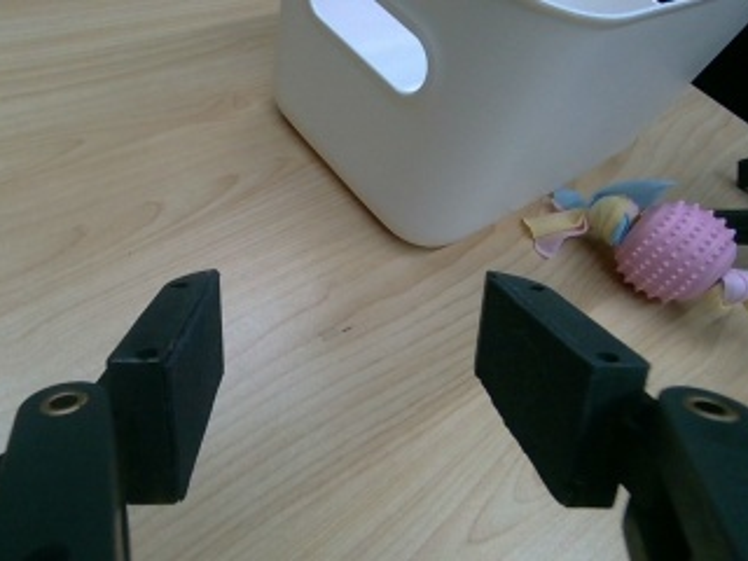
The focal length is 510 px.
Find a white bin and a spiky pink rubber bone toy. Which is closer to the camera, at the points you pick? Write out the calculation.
White bin: pixel (456, 99), depth: about 21.2 cm
Spiky pink rubber bone toy: pixel (672, 239), depth: about 27.6 cm
Comparison: 21.2 < 27.6
Closer: white bin
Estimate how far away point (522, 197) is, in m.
0.305
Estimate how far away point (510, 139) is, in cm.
22.2
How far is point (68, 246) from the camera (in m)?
0.254
